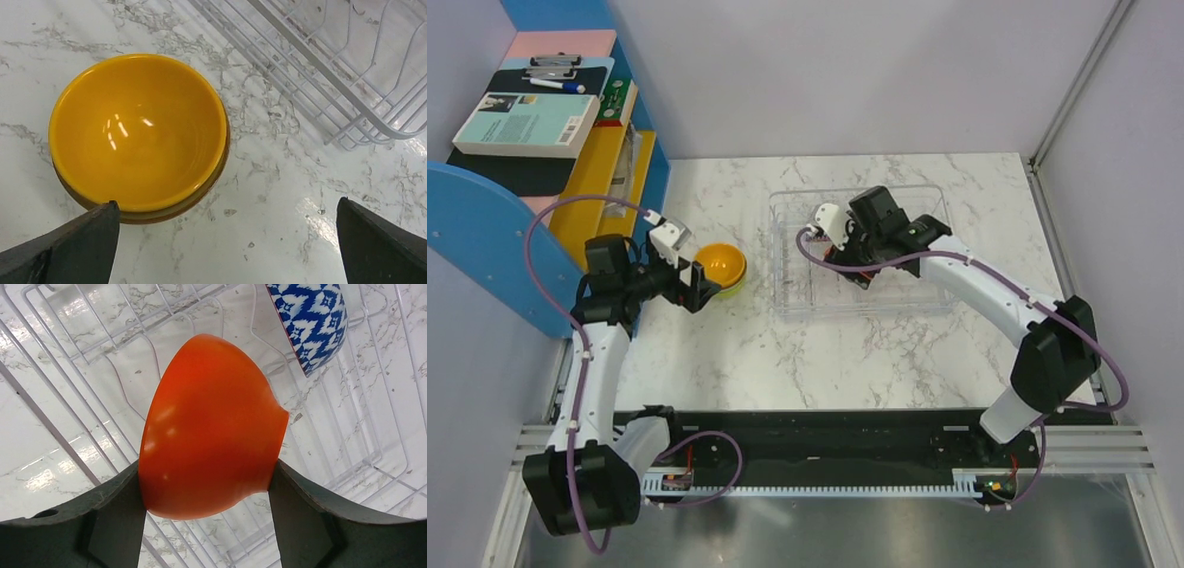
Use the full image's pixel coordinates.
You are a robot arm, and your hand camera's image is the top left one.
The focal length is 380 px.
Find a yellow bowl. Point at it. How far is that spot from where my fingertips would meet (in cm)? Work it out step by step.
Where the fingertips would meet: pixel (226, 210), depth ≈ 14.9 cm
Yellow bowl: pixel (139, 133), depth ≈ 27.3 cm
Ahead = object depth - fingertip depth = 27.3 - 14.9 = 12.4 cm
Right of the fingertips ≈ -6.5 cm
Down from the fingertips ≈ -4.0 cm
Distance = sqrt(ahead^2 + right^2 + down^2) = sqrt(12.4^2 + (-6.5)^2 + (-4.0)^2) = 14.6 cm
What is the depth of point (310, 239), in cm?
33.1
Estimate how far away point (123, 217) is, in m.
0.23
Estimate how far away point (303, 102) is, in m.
0.36
